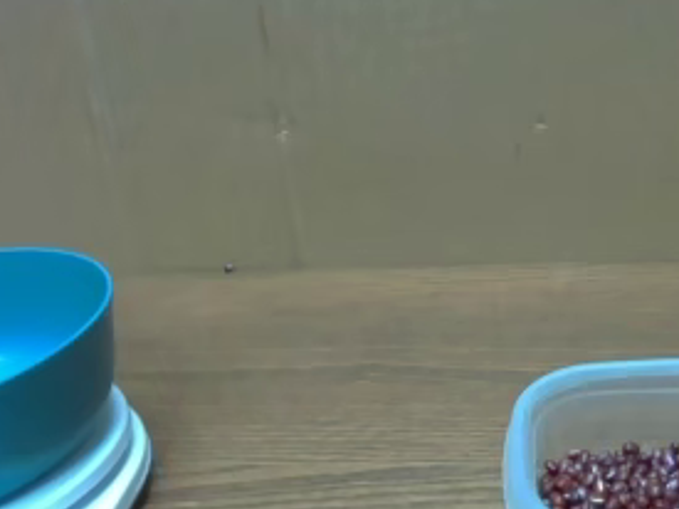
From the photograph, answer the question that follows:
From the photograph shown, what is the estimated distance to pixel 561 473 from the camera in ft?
1.044

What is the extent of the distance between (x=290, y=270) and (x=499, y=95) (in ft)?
0.719

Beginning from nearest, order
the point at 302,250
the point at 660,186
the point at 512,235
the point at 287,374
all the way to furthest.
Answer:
1. the point at 287,374
2. the point at 660,186
3. the point at 512,235
4. the point at 302,250

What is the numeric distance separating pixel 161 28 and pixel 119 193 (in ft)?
0.457

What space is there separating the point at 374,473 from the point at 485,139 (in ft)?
0.922

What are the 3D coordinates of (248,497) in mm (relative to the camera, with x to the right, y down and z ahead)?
(-44, 121, 404)

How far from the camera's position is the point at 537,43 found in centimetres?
55.1

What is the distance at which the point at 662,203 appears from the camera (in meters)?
0.575

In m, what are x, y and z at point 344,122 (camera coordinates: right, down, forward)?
(0.006, -0.098, 0.607)

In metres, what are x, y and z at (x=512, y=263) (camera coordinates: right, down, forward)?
(0.137, 0.007, 0.622)

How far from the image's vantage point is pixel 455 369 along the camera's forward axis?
48.9 cm

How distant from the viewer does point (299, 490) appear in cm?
40.4

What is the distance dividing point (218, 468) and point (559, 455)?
18.7cm

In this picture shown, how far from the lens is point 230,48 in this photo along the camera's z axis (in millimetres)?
604

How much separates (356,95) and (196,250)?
190 millimetres

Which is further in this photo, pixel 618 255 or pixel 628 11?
pixel 618 255

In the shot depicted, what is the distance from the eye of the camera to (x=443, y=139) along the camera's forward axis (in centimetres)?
59.5

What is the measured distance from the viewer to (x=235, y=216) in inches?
25.95

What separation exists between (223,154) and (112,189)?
100 millimetres

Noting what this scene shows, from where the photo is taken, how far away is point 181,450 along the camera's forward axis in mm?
449

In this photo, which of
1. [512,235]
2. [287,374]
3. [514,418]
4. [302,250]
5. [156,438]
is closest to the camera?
[514,418]

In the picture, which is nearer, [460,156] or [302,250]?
[460,156]

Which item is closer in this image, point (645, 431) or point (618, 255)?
point (645, 431)
